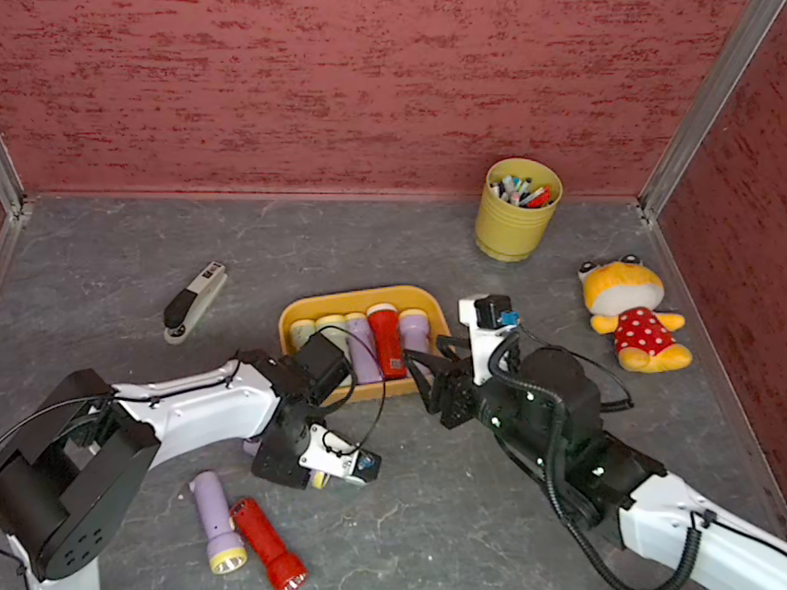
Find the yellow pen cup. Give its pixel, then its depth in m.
(516, 210), 1.032 m
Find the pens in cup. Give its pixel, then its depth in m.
(521, 193), 1.102 m
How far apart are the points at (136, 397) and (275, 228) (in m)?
0.688
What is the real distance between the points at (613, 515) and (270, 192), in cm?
84.0
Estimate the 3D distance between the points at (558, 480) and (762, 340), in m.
0.581
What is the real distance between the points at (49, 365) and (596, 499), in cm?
76.9
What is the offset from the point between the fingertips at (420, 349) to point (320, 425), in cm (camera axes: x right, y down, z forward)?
-12.1, 9.8, 2.7
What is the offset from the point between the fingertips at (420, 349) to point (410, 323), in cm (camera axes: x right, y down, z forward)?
2.1, -1.2, 20.9
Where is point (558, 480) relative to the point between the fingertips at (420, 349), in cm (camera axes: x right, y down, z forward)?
9.2, 9.4, -19.4
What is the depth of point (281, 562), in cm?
80.2
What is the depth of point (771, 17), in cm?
95.8
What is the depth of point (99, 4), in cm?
96.7
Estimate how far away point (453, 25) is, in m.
0.986
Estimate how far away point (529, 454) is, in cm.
65.7
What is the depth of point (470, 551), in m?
0.847
